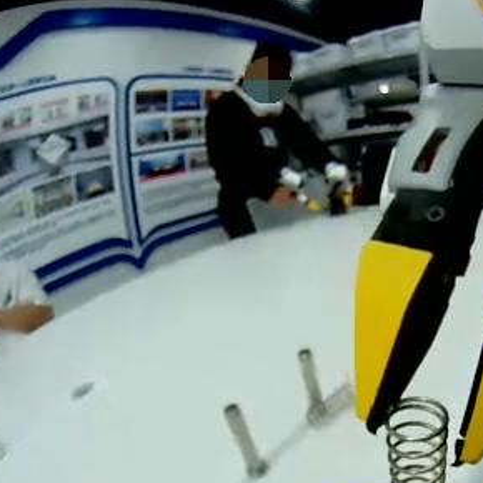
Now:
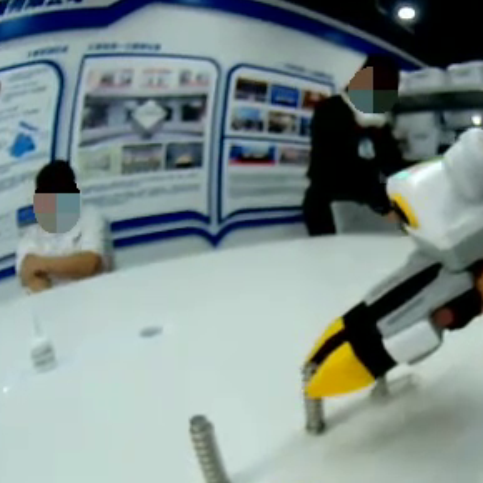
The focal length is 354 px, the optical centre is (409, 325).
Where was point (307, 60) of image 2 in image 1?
[204, 59]
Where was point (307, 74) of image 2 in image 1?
[206, 73]
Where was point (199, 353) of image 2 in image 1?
[130, 406]
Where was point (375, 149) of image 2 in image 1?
[277, 137]
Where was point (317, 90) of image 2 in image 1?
[218, 88]
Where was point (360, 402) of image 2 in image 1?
[299, 429]
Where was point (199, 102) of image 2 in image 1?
[101, 125]
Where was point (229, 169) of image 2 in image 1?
[141, 186]
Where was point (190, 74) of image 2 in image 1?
[88, 98]
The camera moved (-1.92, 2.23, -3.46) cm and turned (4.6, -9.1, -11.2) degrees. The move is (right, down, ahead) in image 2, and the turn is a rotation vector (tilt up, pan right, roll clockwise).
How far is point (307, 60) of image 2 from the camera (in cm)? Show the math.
Match in image 1: (204, 59)
Lens distortion: too large to triangulate
Depth by eye ~ 204.6 cm
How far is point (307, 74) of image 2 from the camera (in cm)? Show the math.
Match in image 1: (206, 73)
Lens distortion: too large to triangulate
Depth by eye ~ 209.3 cm
